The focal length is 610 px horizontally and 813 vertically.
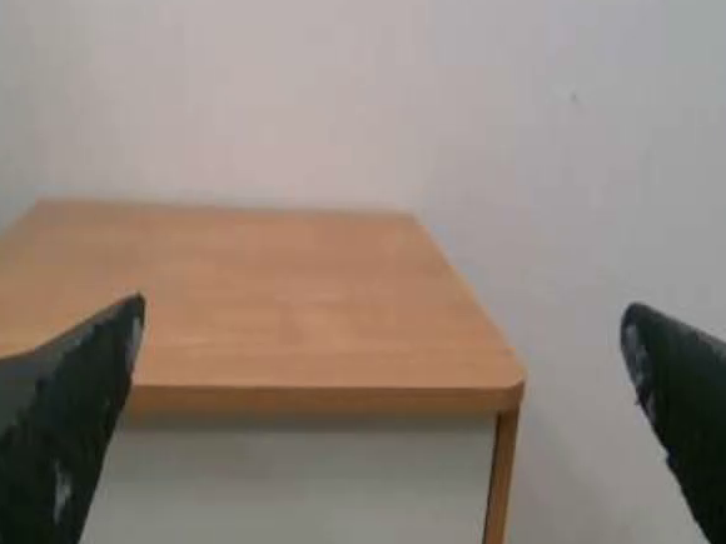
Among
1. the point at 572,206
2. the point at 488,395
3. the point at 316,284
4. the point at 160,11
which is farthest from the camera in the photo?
the point at 572,206

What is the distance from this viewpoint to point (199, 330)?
0.39m

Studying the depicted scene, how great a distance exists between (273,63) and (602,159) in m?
0.37

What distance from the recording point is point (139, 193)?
632 mm

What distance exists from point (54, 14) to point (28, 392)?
0.59 m

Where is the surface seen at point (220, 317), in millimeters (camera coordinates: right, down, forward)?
(-97, 23, 403)

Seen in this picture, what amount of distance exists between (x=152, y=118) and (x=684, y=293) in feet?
2.08

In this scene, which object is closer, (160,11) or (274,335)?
(274,335)

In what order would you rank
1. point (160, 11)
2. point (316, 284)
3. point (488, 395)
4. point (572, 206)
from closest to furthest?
point (488, 395) → point (316, 284) → point (160, 11) → point (572, 206)

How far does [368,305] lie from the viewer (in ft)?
1.44

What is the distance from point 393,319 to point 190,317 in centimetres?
13.8

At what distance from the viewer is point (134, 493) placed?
0.35m

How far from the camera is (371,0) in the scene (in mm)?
627

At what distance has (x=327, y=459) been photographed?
1.199 feet

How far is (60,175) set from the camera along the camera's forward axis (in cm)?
61.6

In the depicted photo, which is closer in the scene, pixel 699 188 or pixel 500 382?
pixel 500 382

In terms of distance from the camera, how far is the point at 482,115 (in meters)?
0.67

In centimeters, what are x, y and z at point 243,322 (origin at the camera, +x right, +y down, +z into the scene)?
(-8.1, 2.5, 40.2)

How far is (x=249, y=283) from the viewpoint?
1.512 ft

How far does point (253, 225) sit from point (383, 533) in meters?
0.29

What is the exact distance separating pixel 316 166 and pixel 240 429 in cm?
34.0

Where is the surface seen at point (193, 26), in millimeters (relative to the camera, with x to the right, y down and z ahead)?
(-171, -183, 606)
